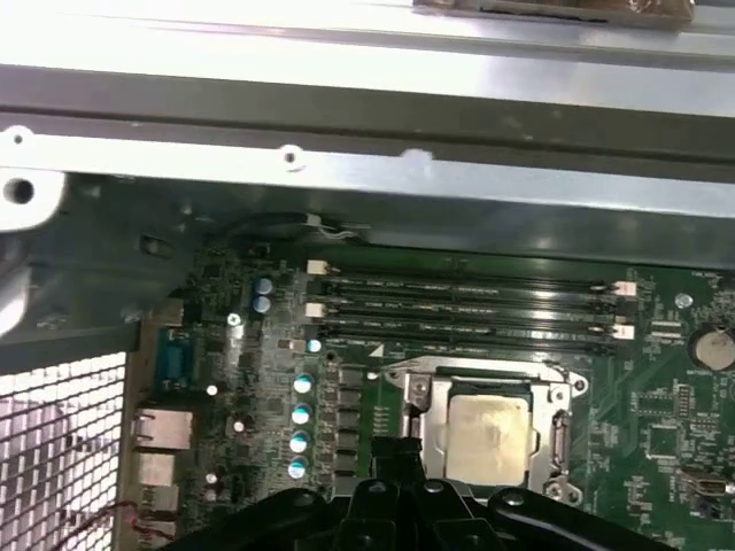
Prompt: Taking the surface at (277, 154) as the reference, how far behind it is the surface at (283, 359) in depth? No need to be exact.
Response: 146mm

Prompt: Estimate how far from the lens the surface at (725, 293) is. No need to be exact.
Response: 232mm

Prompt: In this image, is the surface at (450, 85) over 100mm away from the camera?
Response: yes

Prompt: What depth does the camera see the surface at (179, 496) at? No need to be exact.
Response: 213mm

